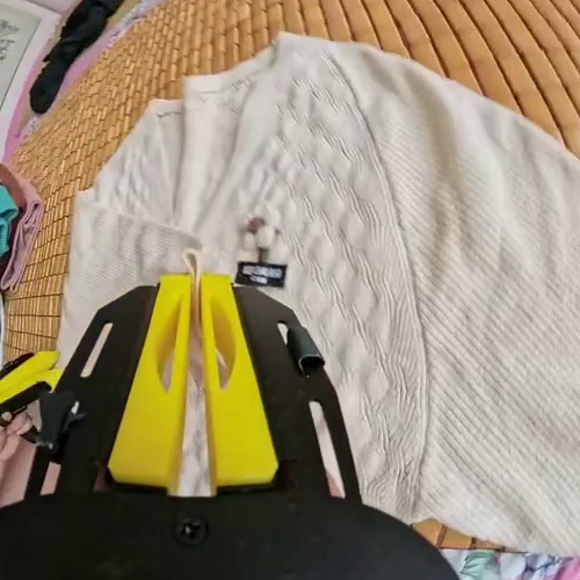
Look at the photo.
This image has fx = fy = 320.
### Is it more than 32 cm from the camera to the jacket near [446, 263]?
No

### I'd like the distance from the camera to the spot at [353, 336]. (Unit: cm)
About 22.1 cm

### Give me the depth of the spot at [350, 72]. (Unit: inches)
About 9.9 in

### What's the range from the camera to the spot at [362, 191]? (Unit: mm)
About 231 mm

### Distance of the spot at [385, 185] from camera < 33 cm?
Yes

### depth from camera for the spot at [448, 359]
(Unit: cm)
About 19.3 cm

